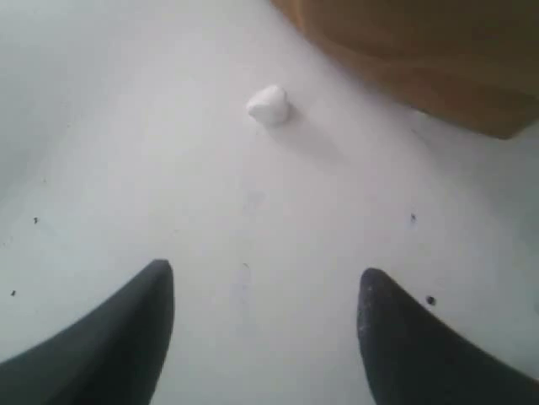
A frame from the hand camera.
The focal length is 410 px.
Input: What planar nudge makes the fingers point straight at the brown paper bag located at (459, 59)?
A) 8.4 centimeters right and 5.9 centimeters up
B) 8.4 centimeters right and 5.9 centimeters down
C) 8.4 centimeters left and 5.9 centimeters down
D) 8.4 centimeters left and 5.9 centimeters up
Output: A
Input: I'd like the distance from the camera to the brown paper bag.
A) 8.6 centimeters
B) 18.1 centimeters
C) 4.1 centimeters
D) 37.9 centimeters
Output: B
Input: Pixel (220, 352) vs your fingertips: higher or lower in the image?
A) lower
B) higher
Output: A
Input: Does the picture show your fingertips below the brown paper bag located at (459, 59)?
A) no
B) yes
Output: B
